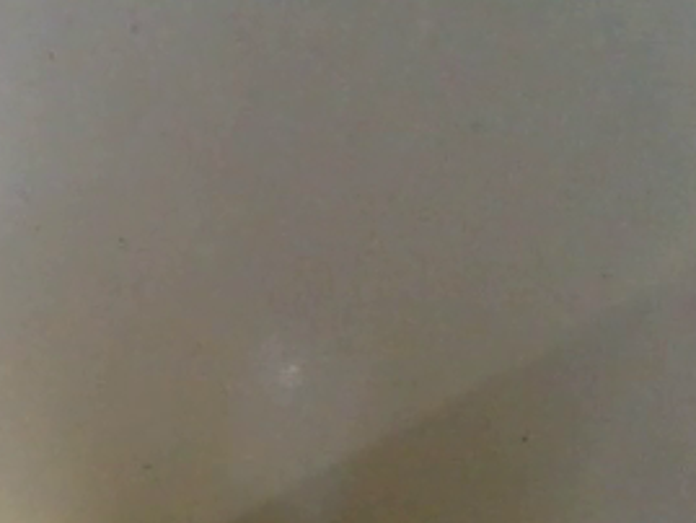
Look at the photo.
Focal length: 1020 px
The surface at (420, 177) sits 6.7 cm from the camera.
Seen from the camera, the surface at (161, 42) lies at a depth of 6.2 cm.
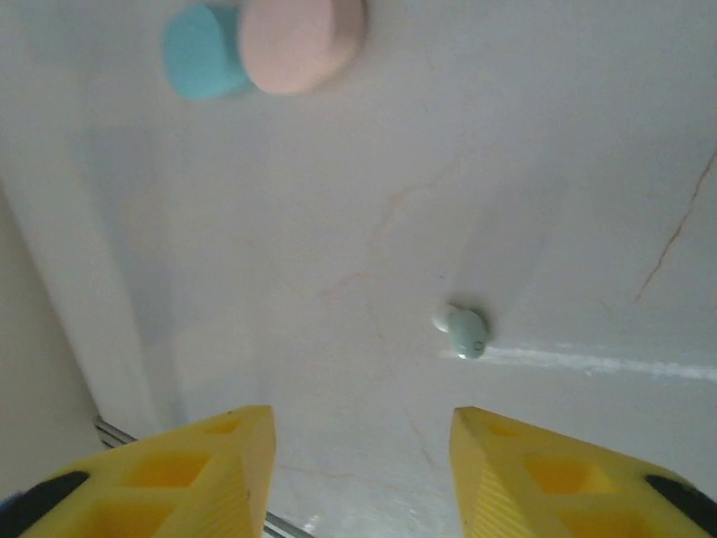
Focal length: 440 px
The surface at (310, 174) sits 22.7 cm from the camera.
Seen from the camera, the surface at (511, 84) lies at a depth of 15.1 cm.
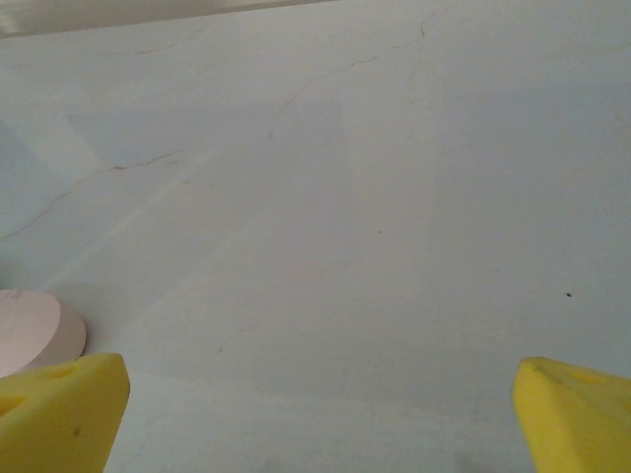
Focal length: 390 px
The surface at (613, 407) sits 6.7 cm from the camera.
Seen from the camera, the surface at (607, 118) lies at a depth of 22.0 cm.
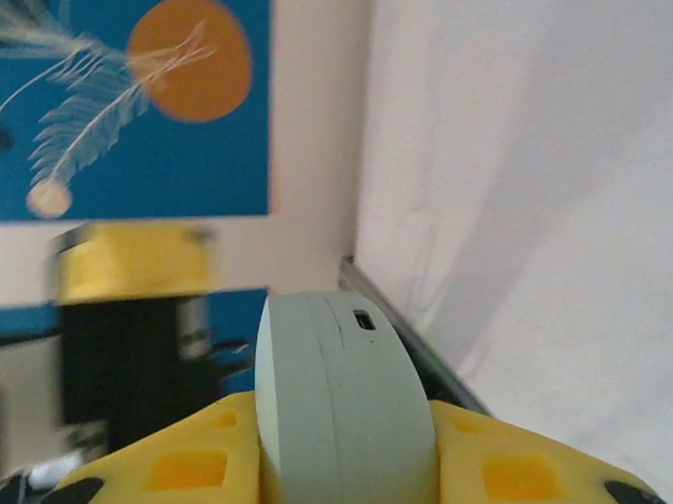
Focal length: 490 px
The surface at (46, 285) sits 71.1 cm from the camera.
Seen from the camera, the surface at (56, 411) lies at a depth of 20.7 cm.
